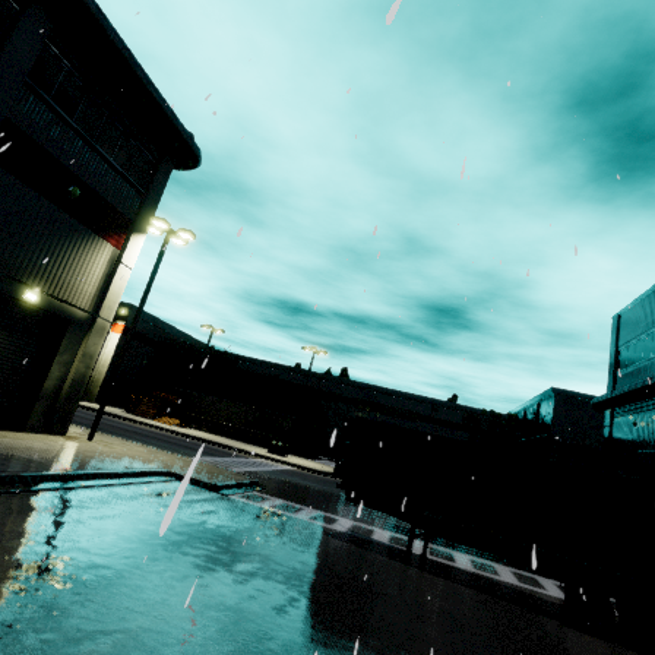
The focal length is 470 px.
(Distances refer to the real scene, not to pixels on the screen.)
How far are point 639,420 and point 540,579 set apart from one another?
14.1 m

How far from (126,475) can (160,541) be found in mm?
6008

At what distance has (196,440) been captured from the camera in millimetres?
38899

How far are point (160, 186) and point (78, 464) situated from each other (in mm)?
13021

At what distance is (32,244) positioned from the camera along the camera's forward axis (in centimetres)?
1635

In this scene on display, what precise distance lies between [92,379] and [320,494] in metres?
35.3

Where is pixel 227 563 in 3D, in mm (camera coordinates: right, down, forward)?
(-1964, 4590, 9604)

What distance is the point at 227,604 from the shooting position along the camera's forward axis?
7.61m

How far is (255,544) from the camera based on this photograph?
37.9ft

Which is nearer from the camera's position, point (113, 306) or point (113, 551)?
point (113, 551)

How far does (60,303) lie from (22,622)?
14.8 m

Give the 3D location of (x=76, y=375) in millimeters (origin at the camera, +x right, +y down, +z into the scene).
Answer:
(-10208, 1855, 19466)

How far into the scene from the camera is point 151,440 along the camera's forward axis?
1165 inches

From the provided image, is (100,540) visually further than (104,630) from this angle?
Yes

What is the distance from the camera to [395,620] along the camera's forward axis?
347 inches

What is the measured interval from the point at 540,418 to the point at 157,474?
65045mm

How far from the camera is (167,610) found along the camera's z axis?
6.87m

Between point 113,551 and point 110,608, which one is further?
point 113,551

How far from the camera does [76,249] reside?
18.2 m

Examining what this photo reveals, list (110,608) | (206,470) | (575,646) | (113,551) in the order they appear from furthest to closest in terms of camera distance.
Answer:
(206,470) > (575,646) > (113,551) > (110,608)

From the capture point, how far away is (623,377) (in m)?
29.1

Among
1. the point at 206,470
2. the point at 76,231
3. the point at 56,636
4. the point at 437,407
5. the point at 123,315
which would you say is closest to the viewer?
the point at 56,636

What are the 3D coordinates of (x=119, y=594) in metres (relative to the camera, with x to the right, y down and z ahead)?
(-2.95, 3.74, 6.99)
